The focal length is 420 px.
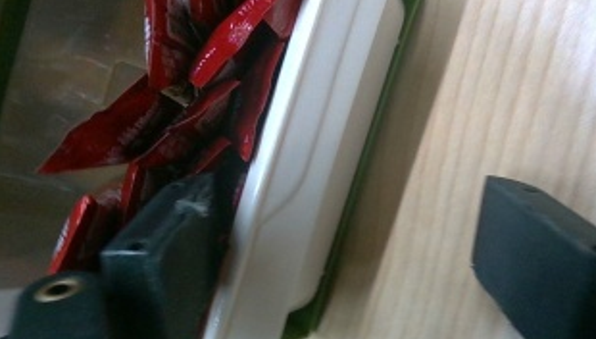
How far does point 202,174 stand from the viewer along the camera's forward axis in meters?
0.090

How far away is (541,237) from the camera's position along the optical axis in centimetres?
7.2

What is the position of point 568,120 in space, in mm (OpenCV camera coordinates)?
(68, -12, 103)

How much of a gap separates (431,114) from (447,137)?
0.45 inches

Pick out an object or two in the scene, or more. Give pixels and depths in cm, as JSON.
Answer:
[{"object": "red packets", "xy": [191, 104], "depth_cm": 9.4}, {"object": "white inner tray", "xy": [316, 133], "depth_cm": 10.3}]

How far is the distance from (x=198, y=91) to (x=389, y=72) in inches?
3.23

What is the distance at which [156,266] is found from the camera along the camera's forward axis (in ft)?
0.212

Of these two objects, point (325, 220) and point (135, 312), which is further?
point (325, 220)

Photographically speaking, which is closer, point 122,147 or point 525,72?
point 122,147

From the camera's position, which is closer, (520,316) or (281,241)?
(520,316)

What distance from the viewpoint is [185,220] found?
0.243ft

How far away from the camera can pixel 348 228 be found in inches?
6.29

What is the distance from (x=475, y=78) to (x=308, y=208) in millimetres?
69

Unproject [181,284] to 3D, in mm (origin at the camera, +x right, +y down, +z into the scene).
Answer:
(-20, 20, 73)

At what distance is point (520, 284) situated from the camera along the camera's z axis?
7.7 cm

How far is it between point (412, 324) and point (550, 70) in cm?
8.3

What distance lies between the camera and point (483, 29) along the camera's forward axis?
0.131m

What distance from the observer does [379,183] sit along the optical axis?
15.4cm
